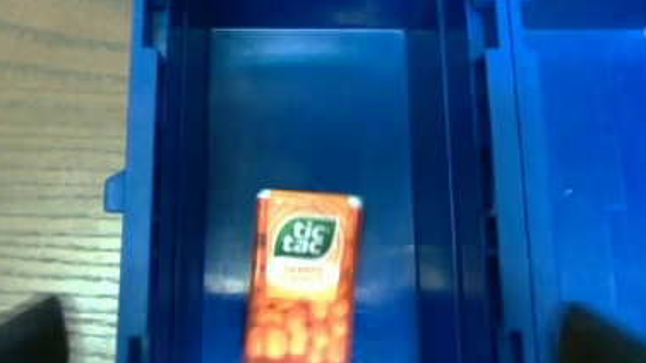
The orange box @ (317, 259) lies ahead of the gripper tips, along the gripper axis, by 0.068 meters.
